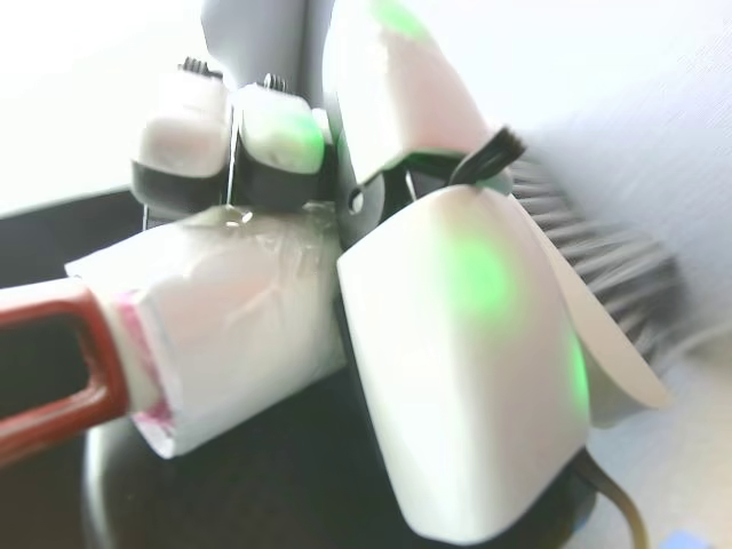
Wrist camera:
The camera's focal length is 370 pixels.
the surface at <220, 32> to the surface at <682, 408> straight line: 45.7 centimetres
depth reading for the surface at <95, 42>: 27.8 centimetres
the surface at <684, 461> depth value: 18.6 centimetres
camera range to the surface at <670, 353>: 17.5 centimetres
